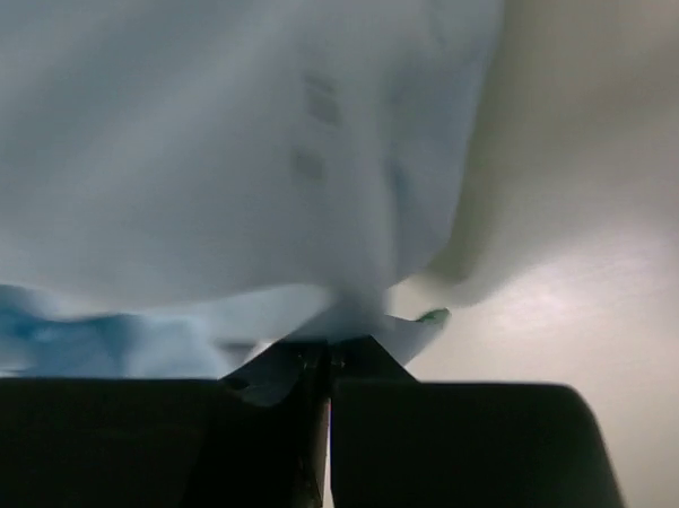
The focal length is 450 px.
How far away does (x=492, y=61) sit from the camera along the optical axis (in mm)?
157

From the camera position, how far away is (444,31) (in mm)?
138

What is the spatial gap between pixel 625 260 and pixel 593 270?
0.013 m

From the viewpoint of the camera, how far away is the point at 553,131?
0.162 meters

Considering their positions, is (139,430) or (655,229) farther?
(655,229)

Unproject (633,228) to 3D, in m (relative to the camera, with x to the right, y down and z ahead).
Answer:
(0.113, -0.010, 0.162)

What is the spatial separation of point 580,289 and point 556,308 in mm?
15

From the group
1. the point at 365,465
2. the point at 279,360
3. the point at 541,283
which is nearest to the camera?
the point at 365,465

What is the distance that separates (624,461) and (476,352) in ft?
0.284

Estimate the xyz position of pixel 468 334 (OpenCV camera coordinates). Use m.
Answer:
(0.068, 0.042, 0.228)

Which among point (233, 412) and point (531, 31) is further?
point (531, 31)

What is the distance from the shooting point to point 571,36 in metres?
0.146

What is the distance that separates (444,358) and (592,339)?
79 millimetres

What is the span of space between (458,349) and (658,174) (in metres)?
0.128

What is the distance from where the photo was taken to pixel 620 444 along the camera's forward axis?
0.206 meters

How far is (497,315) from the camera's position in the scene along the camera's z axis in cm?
21.3

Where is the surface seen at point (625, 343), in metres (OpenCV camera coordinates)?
(0.124, 0.039, 0.183)

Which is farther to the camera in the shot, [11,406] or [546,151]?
[546,151]

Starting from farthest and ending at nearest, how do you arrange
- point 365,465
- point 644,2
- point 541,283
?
point 541,283
point 644,2
point 365,465

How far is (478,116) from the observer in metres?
0.171

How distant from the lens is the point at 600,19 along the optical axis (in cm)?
14.0

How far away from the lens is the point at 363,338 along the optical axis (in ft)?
0.327

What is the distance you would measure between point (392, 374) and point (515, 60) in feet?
0.440
